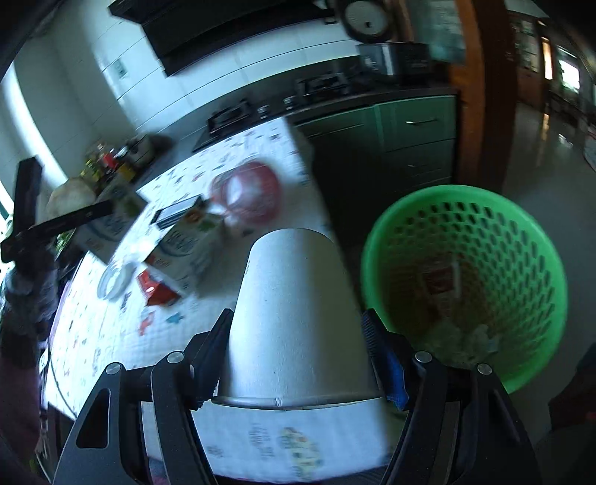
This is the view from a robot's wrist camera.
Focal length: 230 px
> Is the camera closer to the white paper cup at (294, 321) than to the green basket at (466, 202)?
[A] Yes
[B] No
A
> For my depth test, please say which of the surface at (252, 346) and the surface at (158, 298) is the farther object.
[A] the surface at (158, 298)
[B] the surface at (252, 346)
A
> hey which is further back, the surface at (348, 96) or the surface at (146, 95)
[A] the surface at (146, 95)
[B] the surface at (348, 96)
A
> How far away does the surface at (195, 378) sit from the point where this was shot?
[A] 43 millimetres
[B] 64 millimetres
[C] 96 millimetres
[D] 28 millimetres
B
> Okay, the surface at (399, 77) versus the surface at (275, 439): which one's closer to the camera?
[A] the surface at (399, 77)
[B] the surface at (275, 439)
B
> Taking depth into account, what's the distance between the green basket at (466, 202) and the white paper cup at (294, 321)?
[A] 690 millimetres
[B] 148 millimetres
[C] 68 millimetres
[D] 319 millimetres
D
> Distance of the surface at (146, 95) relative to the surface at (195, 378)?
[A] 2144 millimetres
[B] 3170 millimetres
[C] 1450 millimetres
C
